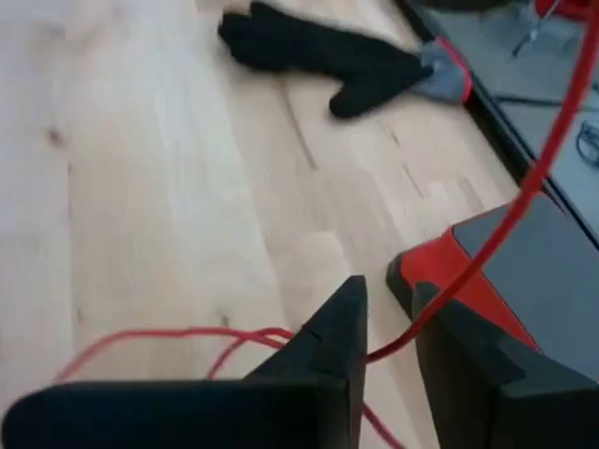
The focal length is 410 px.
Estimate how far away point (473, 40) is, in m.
2.491
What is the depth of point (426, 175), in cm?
30.5
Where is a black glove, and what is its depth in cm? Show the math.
Position in the image: (278, 43)
Edge pixels: (219, 34), (402, 91)
Apparent size = sqrt((402 - 219)**2 + (91 - 34)**2) = 192 px
Physical size ~ 15.0 cm
Distance = focal length * physical size / apparent size = 410 * 15.0 / 192 = 32.0 cm
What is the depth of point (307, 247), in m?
0.227
